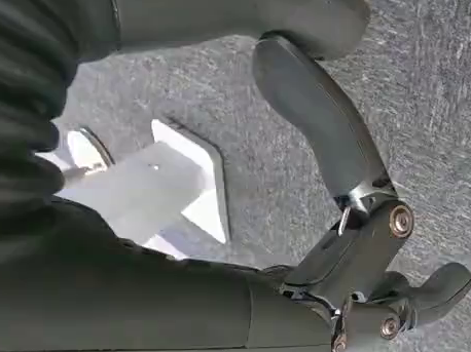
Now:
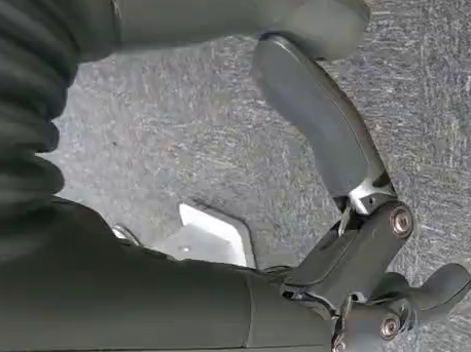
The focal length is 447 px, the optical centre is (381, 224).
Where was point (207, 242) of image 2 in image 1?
[178, 164]
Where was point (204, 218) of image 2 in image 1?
[176, 138]
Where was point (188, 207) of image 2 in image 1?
[161, 124]
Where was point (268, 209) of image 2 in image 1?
[244, 140]
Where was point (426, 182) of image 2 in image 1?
[403, 140]
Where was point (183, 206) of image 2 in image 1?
[156, 122]
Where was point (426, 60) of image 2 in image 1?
[422, 18]
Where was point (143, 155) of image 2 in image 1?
[117, 60]
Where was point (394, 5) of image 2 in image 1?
out of view
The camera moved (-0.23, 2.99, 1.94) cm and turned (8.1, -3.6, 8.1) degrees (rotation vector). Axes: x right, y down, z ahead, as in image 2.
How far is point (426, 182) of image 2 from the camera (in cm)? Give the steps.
Same point in image 1: (403, 140)
Lens distortion: small
With the camera's turn undone = (403, 140) rotated by (-8.1, 3.6, -8.1) degrees = (423, 200)
Shift in y = 200 - 182 = 18 px
Pixels from centre = 200 - 224 = -24 px
Depth = (focal length * move down - pixels from centre * move ahead) / shift = (447 * 2.99 - (-24) * 1.94) / 18 = (1336.53 - (-46.56)) / 18 = 1383.09 / 18 = 76.8 cm
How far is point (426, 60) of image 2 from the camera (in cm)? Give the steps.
Same point in image 1: (422, 18)
Lens distortion: small
With the camera's turn undone = (422, 18) rotated by (-8.1, 3.6, -8.1) degrees = (424, 84)
Shift in y = 84 - 60 = 24 px
Pixels from centre = 84 - 224 = -140 px
Depth = (focal length * move down - pixels from centre * move ahead) / shift = (447 * 2.99 - (-140) * 1.94) / 24 = (1336.53 - (-271.6)) / 24 = 1608.13 / 24 = 67.0 cm
